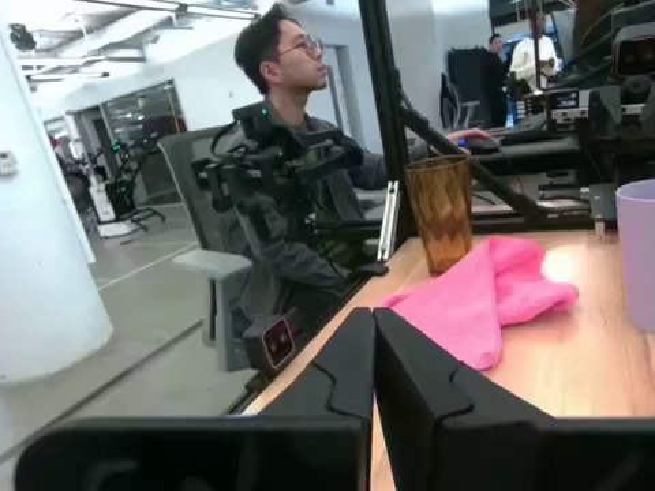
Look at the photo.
Given pixel x=40, y=298 and pixel x=145, y=87, the farther one from the lens is pixel x=145, y=87.
Along the camera's viewing axis, pixel x=561, y=321 is 0.5 m out.
distance from pixel x=77, y=261 to pixel x=145, y=87 is roughly 3.5 m
